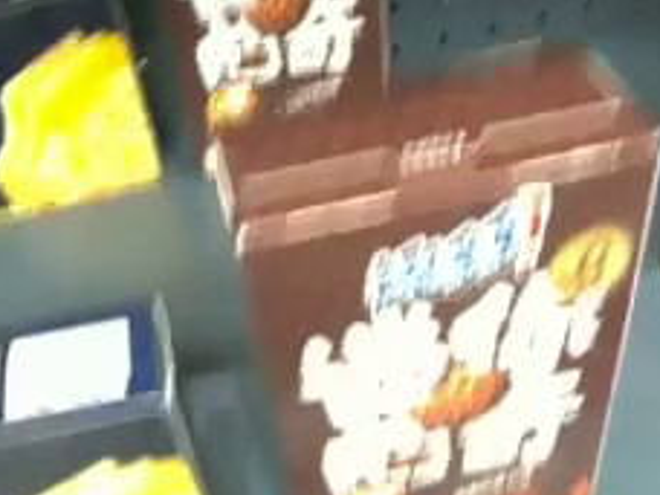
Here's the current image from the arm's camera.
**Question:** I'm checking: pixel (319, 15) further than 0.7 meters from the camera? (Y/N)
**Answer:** N.

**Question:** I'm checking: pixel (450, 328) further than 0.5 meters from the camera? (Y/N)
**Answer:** N.

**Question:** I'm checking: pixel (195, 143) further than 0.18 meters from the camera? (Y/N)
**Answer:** Y.

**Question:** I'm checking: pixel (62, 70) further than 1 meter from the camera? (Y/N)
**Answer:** N.

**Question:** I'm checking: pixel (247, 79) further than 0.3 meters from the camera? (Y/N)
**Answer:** Y.

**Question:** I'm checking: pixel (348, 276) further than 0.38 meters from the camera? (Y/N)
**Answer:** N.

